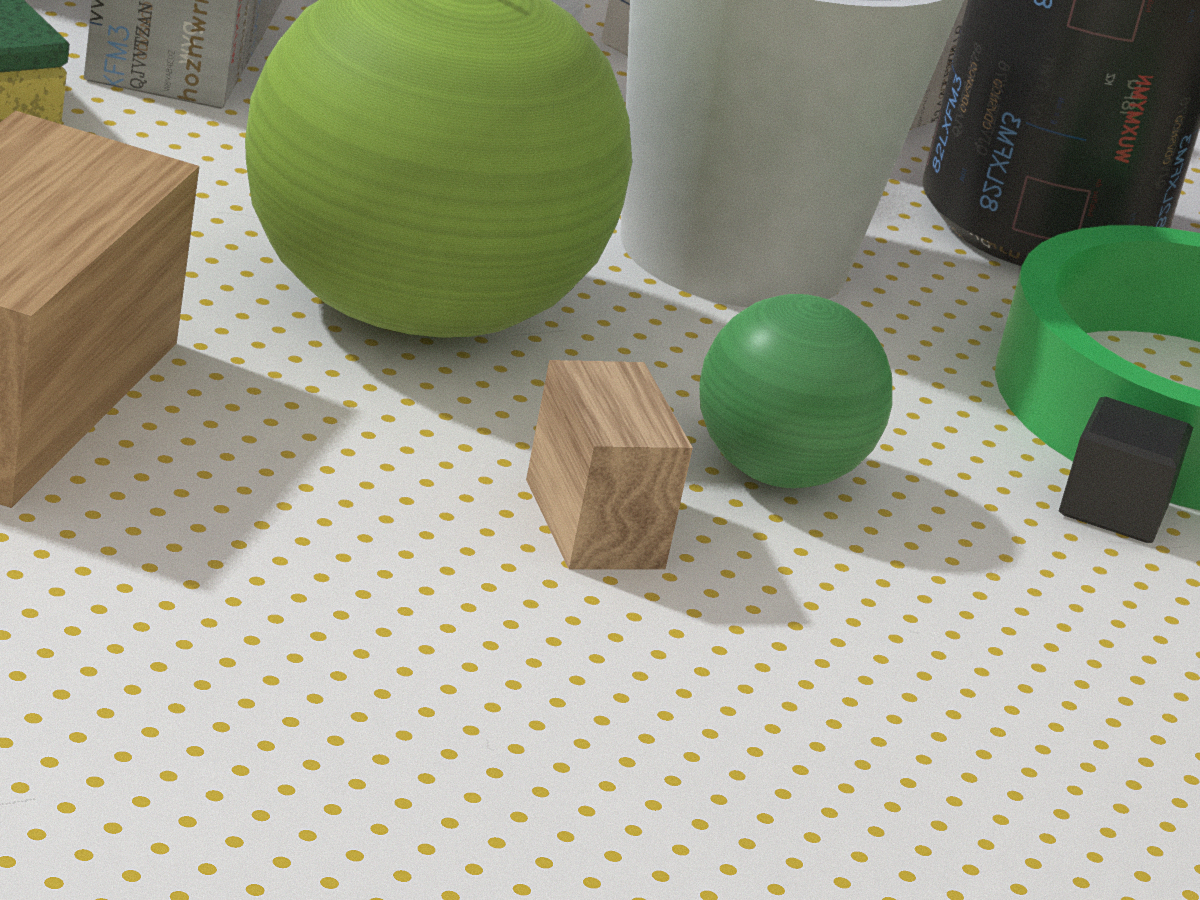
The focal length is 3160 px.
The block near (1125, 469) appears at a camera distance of 656 millimeters.
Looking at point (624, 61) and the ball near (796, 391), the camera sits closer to the ball near (796, 391).
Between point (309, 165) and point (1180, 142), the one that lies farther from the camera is point (1180, 142).
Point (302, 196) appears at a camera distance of 649 millimeters.
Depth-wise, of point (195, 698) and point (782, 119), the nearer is point (195, 698).
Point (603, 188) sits 658 millimeters from the camera.
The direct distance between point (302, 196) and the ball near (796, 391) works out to 109 millimeters.
